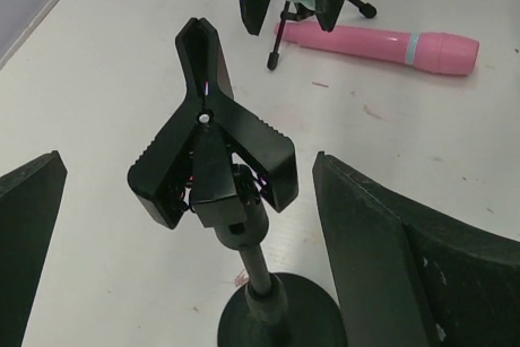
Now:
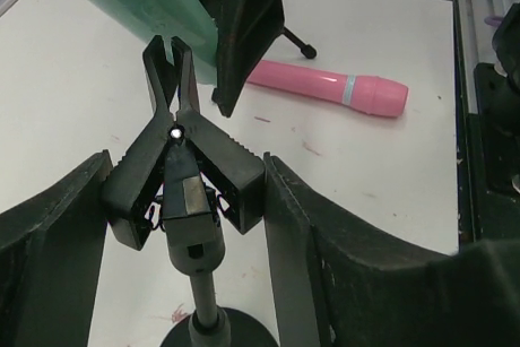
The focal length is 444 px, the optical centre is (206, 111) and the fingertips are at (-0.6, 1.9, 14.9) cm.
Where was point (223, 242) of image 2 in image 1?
[266, 217]
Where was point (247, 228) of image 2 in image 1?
[282, 206]
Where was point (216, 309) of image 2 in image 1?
[269, 277]
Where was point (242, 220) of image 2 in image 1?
[276, 199]
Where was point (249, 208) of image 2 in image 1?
[282, 188]
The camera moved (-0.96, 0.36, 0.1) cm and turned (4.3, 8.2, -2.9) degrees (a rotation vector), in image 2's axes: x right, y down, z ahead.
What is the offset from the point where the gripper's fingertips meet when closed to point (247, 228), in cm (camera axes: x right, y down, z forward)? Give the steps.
Match in image 1: (282, 206)
Lens distortion: small
With the camera's turn undone = (282, 206) rotated by (-4.3, -8.2, 2.9) degrees = (213, 242)
Shift in x = 213 - 247 = -34 px
Pixels from centre = 213 - 206 = 7 px
Depth = (focal length * move right - pixels from centre * move ahead) / shift = (444 * (-0.96) - 7 * 0.1) / (-34) = (-426.24 - 0.7) / (-34) = -426.94 / (-34) = 12.6 cm
Right of the camera = (x - centre x) * depth / focal length = (247 - 206) * 12.6 / 444 = 1.2 cm
Down from the camera = (y - centre y) * depth / focal length = (228 - 111) * 12.6 / 444 = 3.3 cm
From the fingertips = (right, down, depth) - fingertips = (1.2, 3.3, 12.6) - (-0.6, 1.9, 14.9) = (1.8, 1.4, -2.3) cm
Would closing now pinch that exact spot? maybe
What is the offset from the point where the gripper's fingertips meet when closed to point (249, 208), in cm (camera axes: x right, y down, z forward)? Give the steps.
Match in image 1: (282, 188)
Lens distortion: small
With the camera's turn undone = (282, 188) rotated by (-4.3, -8.2, 2.9) degrees = (214, 224)
Shift in x = 214 - 249 = -35 px
Pixels from centre = 214 - 206 = 8 px
Depth = (focal length * move right - pixels from centre * move ahead) / shift = (444 * (-0.96) - 8 * 0.1) / (-35) = (-426.24 - 0.8) / (-35) = -427.04 / (-35) = 12.2 cm
Right of the camera = (x - centre x) * depth / focal length = (249 - 206) * 12.2 / 444 = 1.2 cm
Down from the camera = (y - centre y) * depth / focal length = (208 - 111) * 12.2 / 444 = 2.7 cm
From the fingertips = (right, down, depth) - fingertips = (1.2, 2.7, 12.2) - (-0.6, 1.9, 14.9) = (1.8, 0.8, -2.7) cm
Would closing now pinch that exact spot? maybe
